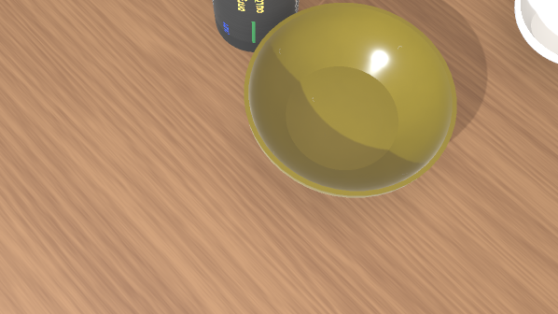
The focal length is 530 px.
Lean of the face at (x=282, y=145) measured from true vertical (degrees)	46°
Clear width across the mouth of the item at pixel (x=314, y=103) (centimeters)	14.6 centimetres
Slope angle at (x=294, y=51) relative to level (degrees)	50°
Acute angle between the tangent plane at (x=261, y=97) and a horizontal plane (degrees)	54°
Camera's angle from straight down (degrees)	19°
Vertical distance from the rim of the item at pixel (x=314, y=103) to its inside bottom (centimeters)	4.3 centimetres
